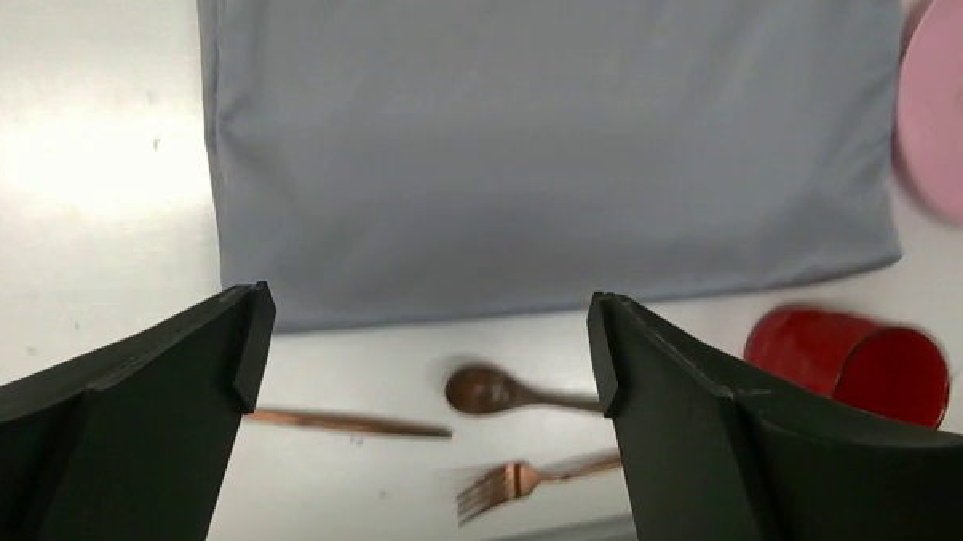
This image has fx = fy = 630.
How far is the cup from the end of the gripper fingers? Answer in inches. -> 16.2 inches
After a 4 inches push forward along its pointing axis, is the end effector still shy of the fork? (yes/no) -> no
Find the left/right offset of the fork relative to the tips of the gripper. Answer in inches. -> right: 1.7 inches
